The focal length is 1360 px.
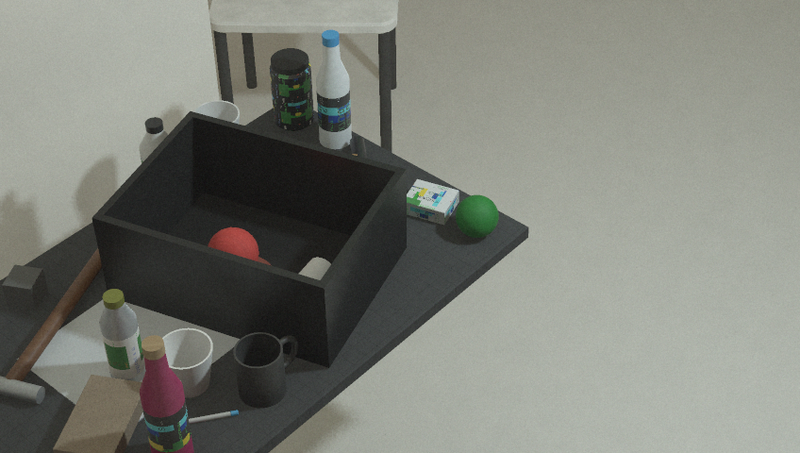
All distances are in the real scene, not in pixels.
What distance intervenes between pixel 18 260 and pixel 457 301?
990 millimetres

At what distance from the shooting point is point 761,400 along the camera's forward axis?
2847 millimetres

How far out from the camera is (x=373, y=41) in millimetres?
3864

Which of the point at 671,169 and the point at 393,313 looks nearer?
the point at 393,313

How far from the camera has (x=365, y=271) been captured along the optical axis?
2133 mm

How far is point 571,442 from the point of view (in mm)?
2768

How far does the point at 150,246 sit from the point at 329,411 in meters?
0.858

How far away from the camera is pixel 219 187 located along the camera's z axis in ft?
7.809

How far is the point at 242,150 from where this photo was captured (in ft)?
7.537

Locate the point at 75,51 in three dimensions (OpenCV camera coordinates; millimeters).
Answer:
(-588, -317, 2467)

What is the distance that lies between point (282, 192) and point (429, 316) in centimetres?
34.2

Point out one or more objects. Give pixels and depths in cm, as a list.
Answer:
- box [431, 201]: 234.4 cm
- pen [213, 416]: 201.7 cm

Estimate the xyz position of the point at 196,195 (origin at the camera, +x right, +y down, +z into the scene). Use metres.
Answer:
(-0.357, -0.054, 2.387)

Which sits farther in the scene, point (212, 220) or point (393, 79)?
point (393, 79)

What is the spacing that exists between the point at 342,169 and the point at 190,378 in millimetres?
441

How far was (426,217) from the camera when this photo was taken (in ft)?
7.697

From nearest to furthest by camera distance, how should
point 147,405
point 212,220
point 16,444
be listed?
point 147,405, point 16,444, point 212,220

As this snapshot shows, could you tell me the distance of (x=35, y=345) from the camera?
2.104 metres
